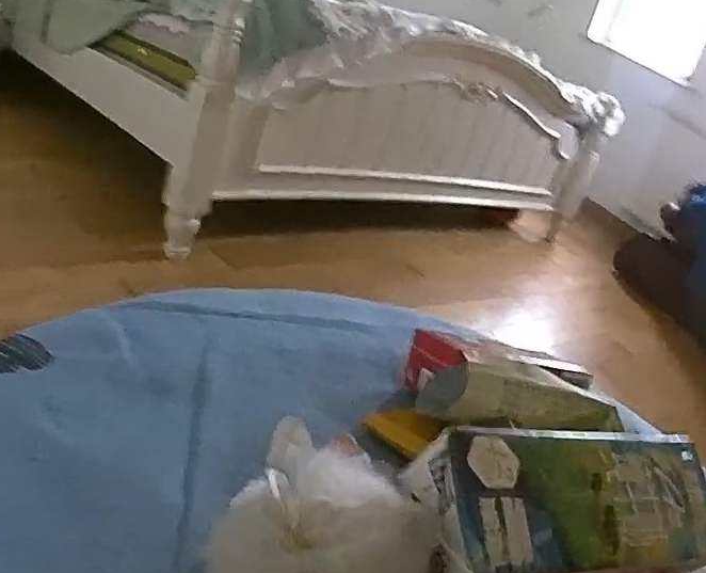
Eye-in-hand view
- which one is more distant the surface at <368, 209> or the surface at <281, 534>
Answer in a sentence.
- Between the surface at <281, 534> and the surface at <368, 209>, the one that lies farther from the camera is the surface at <368, 209>.
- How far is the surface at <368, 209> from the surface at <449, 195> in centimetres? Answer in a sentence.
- A string stretched from the surface at <368, 209> to the surface at <449, 195> would measure 29 centimetres.
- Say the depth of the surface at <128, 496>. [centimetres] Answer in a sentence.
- The surface at <128, 496> lies at roughly 22 centimetres from the camera.
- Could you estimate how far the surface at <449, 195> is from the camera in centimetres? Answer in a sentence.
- From the viewpoint of this photo, the surface at <449, 195> is 224 centimetres away.
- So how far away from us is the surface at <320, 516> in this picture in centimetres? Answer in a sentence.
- The surface at <320, 516> sits 16 centimetres from the camera.
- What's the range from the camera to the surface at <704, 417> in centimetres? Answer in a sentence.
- The distance between the lens and the surface at <704, 417> is 190 centimetres.
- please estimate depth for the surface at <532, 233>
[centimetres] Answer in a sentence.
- The surface at <532, 233> lies at roughly 283 centimetres from the camera.
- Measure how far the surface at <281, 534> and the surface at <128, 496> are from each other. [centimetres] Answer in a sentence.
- The straight-line distance between the surface at <281, 534> and the surface at <128, 496> is 9 centimetres.
